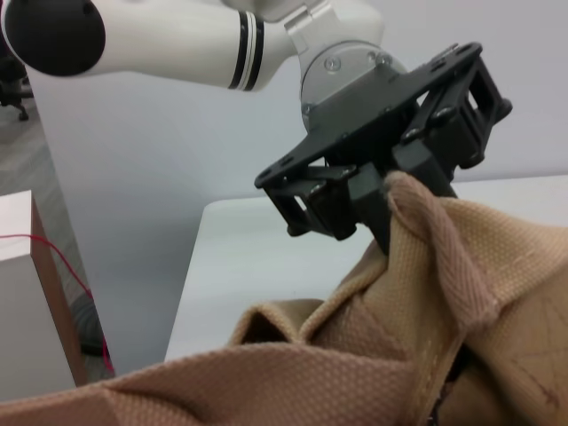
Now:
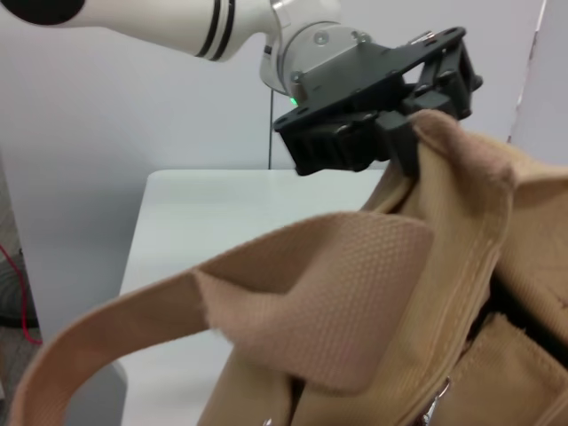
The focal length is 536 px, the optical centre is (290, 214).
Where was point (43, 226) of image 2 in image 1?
[107, 264]
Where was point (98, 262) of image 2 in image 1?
[162, 296]
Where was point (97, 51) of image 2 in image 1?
[145, 90]
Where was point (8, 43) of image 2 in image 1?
[60, 90]
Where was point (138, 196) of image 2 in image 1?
[196, 229]
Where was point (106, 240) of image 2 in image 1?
[167, 273]
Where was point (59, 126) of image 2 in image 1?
[115, 166]
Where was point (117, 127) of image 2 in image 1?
[170, 162]
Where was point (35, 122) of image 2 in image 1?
[92, 163]
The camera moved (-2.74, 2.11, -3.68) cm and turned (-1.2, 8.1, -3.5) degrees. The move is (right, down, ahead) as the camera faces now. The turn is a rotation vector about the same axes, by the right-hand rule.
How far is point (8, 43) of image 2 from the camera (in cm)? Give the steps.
In image 1: (60, 90)
Lens distortion: small
With the camera's turn undone = (60, 90) rotated by (1.2, -8.1, 3.5) degrees = (-28, 51)
Disparity in x = -28 - 8 = -36 px
Pixels from centre = -28 - 290 = -318 px
Depth = (focal length * move right - pixels from centre * move ahead) / disparity = (536 * (-2.74) - (-318) * (-3.68)) / (-36) = (-1468.64 - 1170.24) / (-36) = -2638.88 / (-36) = 73.3 cm
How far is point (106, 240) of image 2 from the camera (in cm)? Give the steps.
In image 1: (167, 273)
Lens distortion: small
With the camera's turn undone = (167, 273) rotated by (1.2, -8.1, 3.5) degrees = (81, 254)
Disparity in x = 81 - 106 = -25 px
Pixels from centre = 81 - 290 = -209 px
Depth = (focal length * move right - pixels from centre * move ahead) / disparity = (536 * (-2.74) - (-209) * (-3.68)) / (-25) = (-1468.64 - 769.12) / (-25) = -2237.76 / (-25) = 89.5 cm
